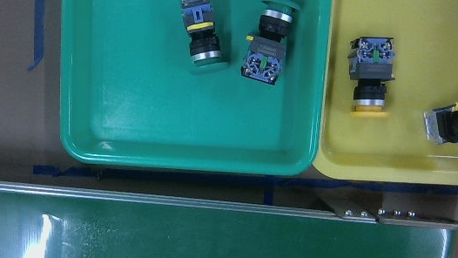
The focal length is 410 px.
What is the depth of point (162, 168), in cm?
42.4
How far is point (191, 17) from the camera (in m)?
0.369
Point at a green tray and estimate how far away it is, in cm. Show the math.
Position in the image: (138, 107)
Opposite edges: (62, 47), (326, 53)
Span in the image = sqrt((326 - 62)^2 + (53 - 47)^2) = 264 px
Real span ≈ 24.9 cm
Depth = focal length * real span / span in the image = 410 * 24.9 / 264 = 38.7 cm
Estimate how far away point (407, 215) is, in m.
0.378
